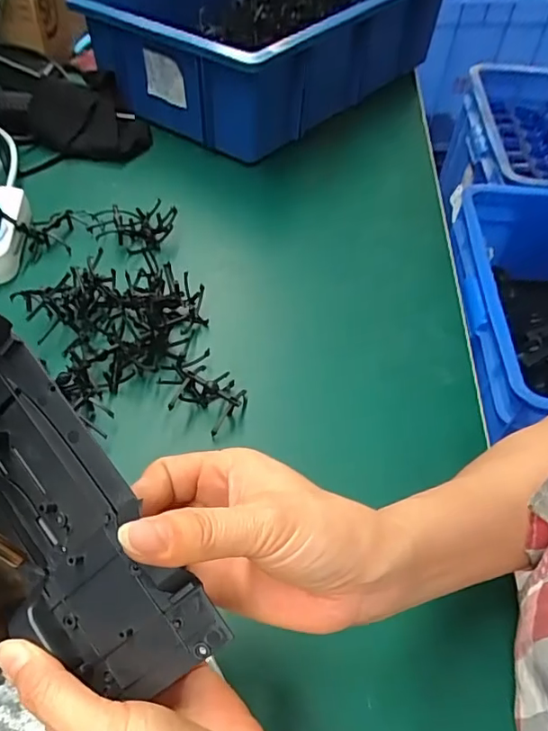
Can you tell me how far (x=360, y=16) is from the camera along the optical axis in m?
0.772

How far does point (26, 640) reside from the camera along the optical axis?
0.579 ft

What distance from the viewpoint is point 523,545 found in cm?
28.0

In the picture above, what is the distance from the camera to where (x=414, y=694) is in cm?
27.4

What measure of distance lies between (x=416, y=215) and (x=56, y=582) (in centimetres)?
61.1

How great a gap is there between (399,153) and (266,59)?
225 mm

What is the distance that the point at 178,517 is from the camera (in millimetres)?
173

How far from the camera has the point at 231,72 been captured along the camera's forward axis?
0.658 metres

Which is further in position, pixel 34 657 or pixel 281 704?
pixel 281 704

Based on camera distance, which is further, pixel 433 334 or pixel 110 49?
pixel 110 49

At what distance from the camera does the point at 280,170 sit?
741mm

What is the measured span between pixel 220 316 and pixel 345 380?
13.8 cm

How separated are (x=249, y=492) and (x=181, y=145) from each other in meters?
0.664

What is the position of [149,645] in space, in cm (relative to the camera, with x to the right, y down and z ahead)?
(-4.8, 10.8, 17.8)

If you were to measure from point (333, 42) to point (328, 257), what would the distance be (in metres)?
0.281

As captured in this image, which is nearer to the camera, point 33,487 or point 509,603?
point 33,487

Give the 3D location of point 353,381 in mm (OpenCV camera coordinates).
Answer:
(69, 22, 481)

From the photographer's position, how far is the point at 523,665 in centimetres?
24.9

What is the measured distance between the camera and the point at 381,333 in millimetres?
511

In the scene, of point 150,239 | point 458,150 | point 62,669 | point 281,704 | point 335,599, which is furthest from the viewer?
point 458,150

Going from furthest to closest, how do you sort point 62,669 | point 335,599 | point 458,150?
point 458,150 > point 335,599 > point 62,669

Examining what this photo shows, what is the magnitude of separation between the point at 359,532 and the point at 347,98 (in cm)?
73.9

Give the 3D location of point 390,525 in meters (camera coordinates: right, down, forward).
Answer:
(0.050, 0.071, 0.218)
